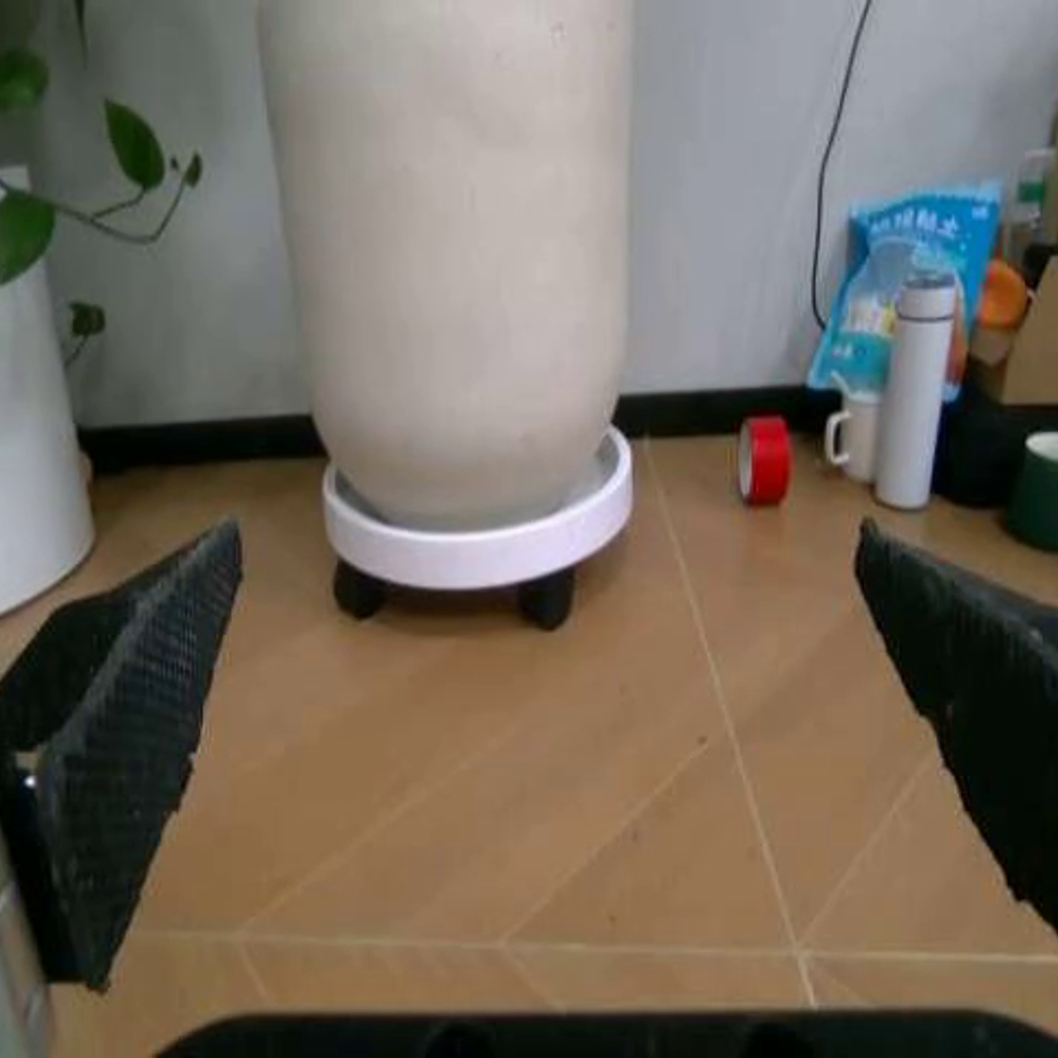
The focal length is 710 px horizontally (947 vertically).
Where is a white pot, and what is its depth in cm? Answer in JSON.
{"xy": [450, 137], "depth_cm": 62.6}
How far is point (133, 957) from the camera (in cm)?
52.0
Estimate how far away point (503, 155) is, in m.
0.636
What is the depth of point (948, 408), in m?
0.935
